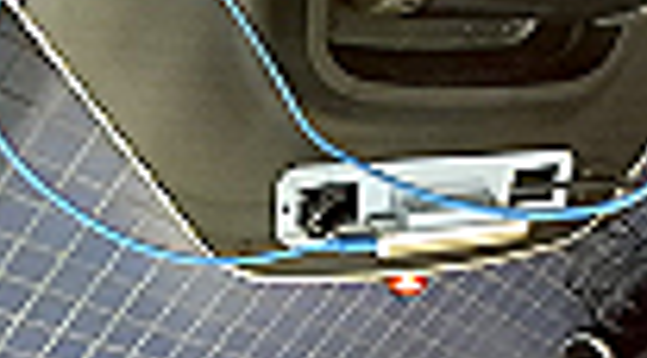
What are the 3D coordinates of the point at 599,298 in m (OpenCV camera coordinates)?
(0.541, 0.234, 1.094)

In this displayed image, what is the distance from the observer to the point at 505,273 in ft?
3.180

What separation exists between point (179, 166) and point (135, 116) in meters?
0.036

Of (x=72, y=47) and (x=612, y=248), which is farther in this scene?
(x=612, y=248)

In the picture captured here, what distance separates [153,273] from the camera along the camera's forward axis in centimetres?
72.7

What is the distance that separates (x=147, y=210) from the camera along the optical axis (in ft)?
2.249

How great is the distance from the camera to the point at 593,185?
0.414 m

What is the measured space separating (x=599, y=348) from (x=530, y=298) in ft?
0.693

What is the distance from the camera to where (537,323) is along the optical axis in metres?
1.066

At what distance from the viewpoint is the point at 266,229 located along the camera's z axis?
1.123ft

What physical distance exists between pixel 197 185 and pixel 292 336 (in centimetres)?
59.4

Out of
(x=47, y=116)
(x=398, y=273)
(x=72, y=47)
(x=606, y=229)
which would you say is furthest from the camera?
(x=606, y=229)

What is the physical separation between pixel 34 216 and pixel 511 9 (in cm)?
57.2

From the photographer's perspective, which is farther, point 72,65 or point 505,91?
point 505,91

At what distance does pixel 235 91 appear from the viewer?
1.007 feet

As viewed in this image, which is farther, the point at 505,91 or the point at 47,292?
the point at 47,292

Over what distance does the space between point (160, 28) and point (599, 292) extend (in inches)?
41.56

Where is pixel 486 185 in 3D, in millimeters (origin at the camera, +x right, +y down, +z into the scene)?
(111, 4, 383)

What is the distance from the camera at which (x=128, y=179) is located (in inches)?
25.95

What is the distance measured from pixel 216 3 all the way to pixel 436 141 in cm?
16.0

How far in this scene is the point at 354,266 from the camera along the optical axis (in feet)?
1.219

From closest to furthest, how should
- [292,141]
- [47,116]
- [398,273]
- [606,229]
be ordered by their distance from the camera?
[292,141] → [398,273] → [47,116] → [606,229]

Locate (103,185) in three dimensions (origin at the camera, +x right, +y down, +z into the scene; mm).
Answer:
(-255, 7, 653)
